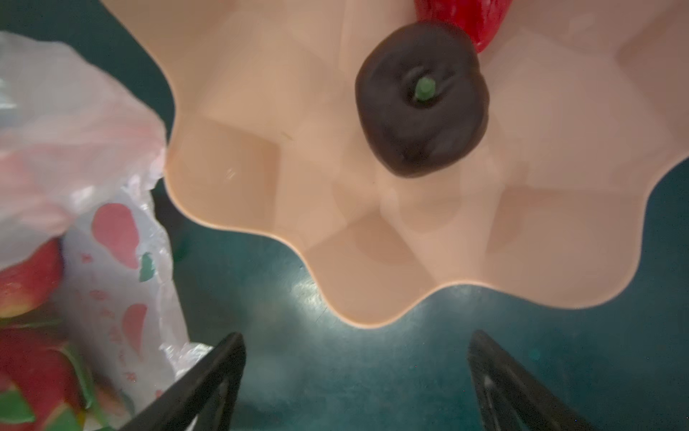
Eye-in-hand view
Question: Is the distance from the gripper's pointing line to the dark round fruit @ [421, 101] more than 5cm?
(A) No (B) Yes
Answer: B

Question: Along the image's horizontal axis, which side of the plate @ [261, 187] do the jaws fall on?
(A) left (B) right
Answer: B

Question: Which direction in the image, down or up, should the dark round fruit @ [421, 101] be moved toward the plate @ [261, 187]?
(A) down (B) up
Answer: A

